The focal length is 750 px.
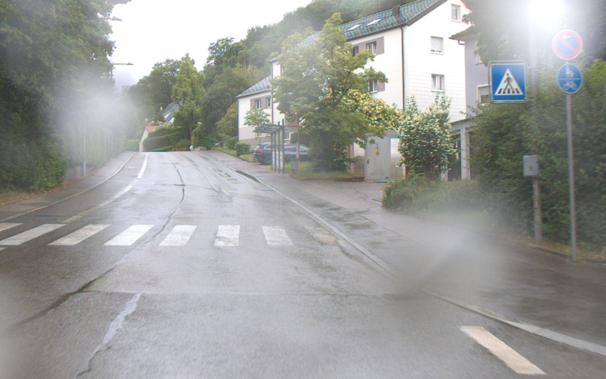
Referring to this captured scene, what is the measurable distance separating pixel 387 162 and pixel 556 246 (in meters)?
31.1

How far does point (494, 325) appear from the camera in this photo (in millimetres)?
7322

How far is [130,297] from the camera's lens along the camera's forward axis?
845cm

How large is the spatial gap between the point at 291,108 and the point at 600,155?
29422 millimetres

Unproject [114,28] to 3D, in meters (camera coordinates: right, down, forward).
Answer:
(-10.58, -8.62, 41.63)

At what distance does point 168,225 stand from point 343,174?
907 inches

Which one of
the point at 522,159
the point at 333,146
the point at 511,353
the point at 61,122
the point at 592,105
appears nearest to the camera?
the point at 511,353

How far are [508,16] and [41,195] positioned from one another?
23920 mm

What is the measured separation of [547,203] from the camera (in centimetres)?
1245

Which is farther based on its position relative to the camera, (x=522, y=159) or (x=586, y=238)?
(x=522, y=159)

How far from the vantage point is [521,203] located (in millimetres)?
13435

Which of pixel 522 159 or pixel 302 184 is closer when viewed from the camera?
pixel 522 159

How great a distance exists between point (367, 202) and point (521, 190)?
9818mm

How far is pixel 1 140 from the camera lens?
22707mm

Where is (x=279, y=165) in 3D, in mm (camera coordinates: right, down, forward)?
(-1383, -1391, 45133)

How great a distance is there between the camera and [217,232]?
598 inches

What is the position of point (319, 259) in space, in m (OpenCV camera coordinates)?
(0.25, 1.04, 11.85)

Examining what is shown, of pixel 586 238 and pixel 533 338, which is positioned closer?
pixel 533 338

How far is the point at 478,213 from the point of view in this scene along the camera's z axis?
16153mm

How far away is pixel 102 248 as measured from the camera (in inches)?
499

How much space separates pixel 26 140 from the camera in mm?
25140

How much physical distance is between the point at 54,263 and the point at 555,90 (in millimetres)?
8206

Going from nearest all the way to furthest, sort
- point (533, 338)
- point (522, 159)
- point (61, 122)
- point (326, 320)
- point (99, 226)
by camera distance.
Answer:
point (533, 338), point (326, 320), point (522, 159), point (99, 226), point (61, 122)
